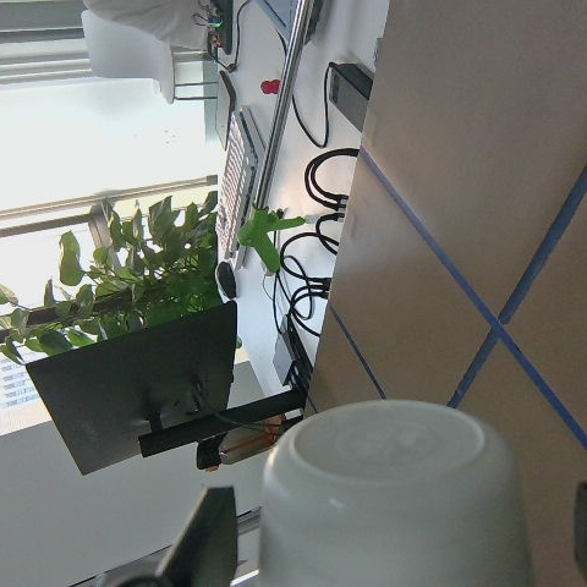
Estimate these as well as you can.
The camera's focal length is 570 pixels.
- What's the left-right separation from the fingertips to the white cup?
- Left by 0.5 centimeters
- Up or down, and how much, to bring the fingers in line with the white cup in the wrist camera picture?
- Up by 2.1 centimeters
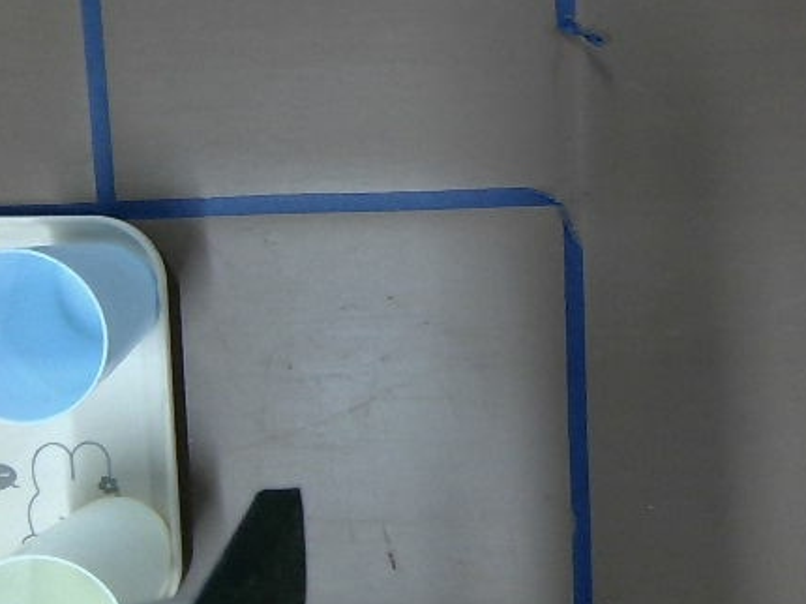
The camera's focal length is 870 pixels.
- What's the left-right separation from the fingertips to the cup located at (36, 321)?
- Left by 25.1 centimeters
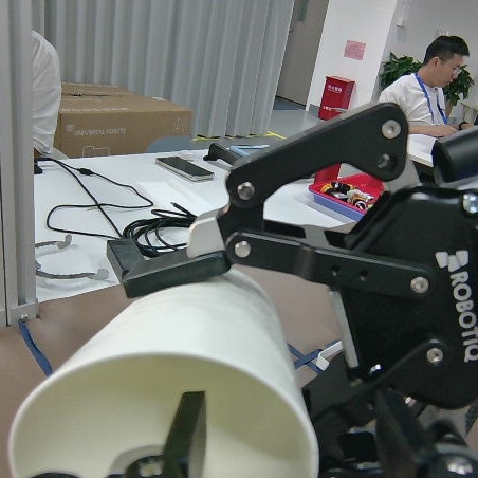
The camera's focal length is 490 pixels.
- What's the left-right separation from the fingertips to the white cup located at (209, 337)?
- Left by 2.5 centimeters
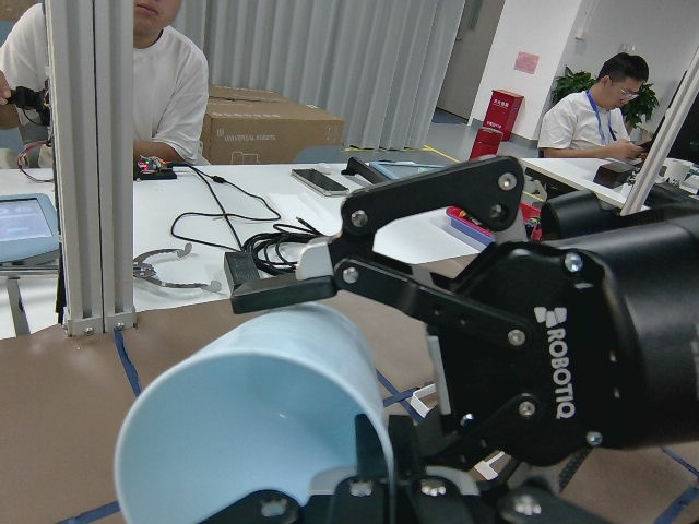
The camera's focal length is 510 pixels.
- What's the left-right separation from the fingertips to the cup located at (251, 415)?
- Left by 5.2 centimeters
